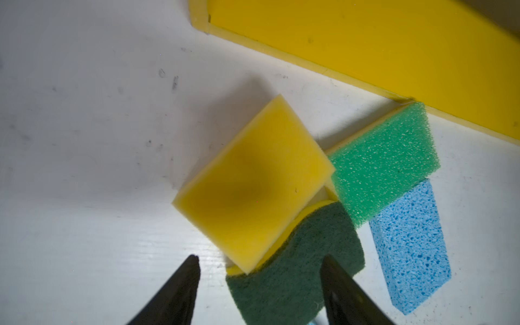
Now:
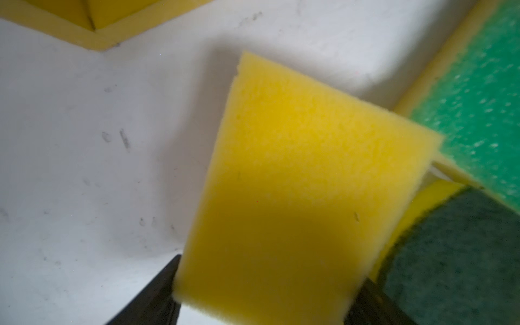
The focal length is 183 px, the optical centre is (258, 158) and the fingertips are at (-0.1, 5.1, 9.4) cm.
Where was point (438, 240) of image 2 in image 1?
[321, 220]
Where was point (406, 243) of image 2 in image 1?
[308, 218]
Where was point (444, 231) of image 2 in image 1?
[325, 216]
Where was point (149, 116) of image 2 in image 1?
[200, 82]
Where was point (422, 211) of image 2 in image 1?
[319, 207]
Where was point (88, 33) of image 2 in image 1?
[205, 21]
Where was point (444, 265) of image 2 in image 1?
[320, 232]
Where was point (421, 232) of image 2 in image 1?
[316, 214]
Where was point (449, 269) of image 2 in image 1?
[321, 236]
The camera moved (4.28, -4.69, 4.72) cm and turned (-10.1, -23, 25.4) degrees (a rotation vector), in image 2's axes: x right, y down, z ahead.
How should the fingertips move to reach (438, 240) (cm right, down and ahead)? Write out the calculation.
In image 1: (321, 220)
Lens distortion: small
Corrected for the turn = (321, 220) rotated by (10.1, 23, -25.4) degrees = (437, 139)
Shift in y = 139 - 240 = -101 px
Pixels from centre = 139 - 158 = -19 px
Depth = (focal length · move down - pixels from centre · move ahead) / shift = (183 · (-4.69) - (-19) · 4.72) / (-101) = (-858.27 - (-89.68)) / (-101) = -768.59 / (-101) = 7.6 cm
Right of the camera ≈ 7.5 cm
Down from the camera ≈ 3.2 cm
Offset = (right, down, depth) - fingertips = (7.5, 3.2, 7.6) - (-0.1, 5.1, 9.4) = (7.6, -1.9, -1.8) cm
Between the fingers? no
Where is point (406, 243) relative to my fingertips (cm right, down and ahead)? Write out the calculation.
In image 1: (308, 218)
Lens distortion: small
Corrected for the turn = (308, 218) rotated by (10.1, 23, -25.4) degrees = (417, 144)
Shift in y = 144 - 243 = -99 px
Pixels from centre = 144 - 158 = -14 px
Depth = (focal length · move down - pixels from centre · move ahead) / shift = (183 · (-4.69) - (-14) · 4.72) / (-99) = (-858.27 - (-66.08)) / (-99) = -792.19 / (-99) = 8.0 cm
Right of the camera ≈ 6.5 cm
Down from the camera ≈ 3.5 cm
Offset = (right, down, depth) - fingertips = (6.5, 3.5, 8.0) - (-0.1, 5.1, 9.4) = (6.6, -1.6, -1.4) cm
Between the fingers? no
